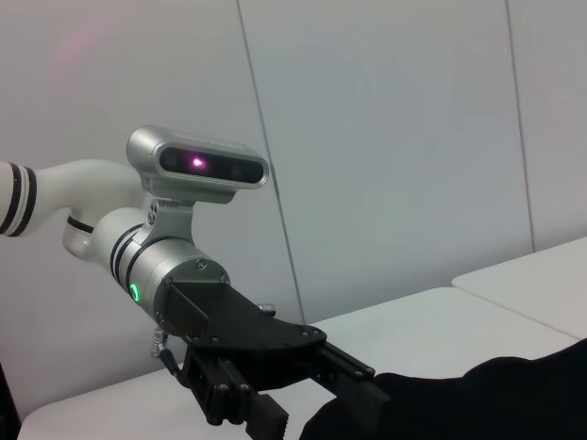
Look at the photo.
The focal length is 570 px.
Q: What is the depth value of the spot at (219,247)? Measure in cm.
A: 84.2
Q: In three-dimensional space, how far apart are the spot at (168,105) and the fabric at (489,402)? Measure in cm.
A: 54.6
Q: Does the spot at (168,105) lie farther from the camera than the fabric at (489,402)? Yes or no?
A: yes
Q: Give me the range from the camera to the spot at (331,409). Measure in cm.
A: 55.9
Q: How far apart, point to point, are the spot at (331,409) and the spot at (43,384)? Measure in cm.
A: 46.2
